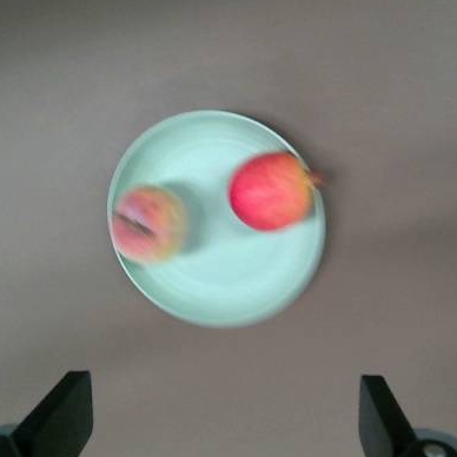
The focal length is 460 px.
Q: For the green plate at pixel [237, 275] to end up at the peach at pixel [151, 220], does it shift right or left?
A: Left.
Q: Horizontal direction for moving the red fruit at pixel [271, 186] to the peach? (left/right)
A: Left.
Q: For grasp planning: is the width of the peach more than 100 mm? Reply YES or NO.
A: NO.
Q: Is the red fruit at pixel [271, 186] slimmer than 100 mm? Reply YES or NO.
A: YES.
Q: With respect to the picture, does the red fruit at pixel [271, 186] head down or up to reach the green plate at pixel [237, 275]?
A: Down.
